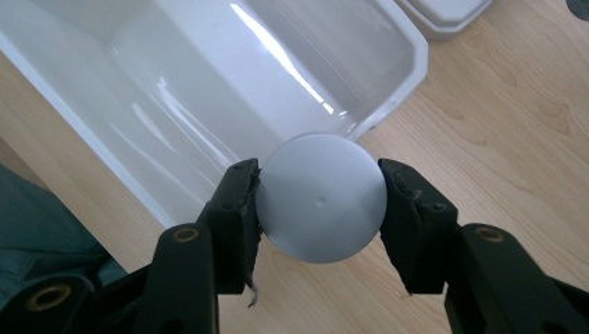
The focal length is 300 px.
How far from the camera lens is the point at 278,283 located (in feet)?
0.99

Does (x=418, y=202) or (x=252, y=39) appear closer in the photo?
(x=418, y=202)

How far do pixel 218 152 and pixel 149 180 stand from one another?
10.8cm

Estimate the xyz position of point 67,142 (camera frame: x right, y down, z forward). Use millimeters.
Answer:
(-231, -24, 306)

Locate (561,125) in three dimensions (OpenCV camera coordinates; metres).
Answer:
(0.253, -0.038, 0.283)

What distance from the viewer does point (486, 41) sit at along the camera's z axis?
283mm

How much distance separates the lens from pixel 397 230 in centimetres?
8.5

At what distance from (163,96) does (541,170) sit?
37.2cm

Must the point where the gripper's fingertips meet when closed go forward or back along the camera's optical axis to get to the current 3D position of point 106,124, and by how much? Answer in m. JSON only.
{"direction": "forward", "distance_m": 0.089}

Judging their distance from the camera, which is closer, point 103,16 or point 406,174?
point 406,174

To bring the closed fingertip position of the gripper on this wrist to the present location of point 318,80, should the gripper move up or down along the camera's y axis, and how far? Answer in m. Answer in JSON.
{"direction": "up", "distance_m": 0.090}

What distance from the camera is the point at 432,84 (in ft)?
0.94

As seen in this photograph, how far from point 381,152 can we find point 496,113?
0.376 feet

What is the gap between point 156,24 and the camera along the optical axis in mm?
295

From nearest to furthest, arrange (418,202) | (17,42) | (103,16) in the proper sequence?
(418,202)
(17,42)
(103,16)

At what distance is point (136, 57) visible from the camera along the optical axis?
29.8cm

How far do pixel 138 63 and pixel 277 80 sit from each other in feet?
0.46

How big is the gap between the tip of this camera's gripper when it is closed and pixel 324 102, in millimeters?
192

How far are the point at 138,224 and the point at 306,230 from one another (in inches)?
10.66

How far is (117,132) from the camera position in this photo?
0.21m

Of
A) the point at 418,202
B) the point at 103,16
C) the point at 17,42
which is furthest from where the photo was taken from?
the point at 103,16

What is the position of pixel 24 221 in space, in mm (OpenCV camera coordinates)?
(-369, 76, 410)

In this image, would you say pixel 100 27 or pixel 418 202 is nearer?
pixel 418 202

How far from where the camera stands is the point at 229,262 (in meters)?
0.08

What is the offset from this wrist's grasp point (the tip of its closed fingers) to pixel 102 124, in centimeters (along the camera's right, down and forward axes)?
(-13.4, -3.4, 8.3)

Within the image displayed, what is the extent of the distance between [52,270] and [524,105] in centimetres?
61.1

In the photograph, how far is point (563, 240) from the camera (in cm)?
28.7
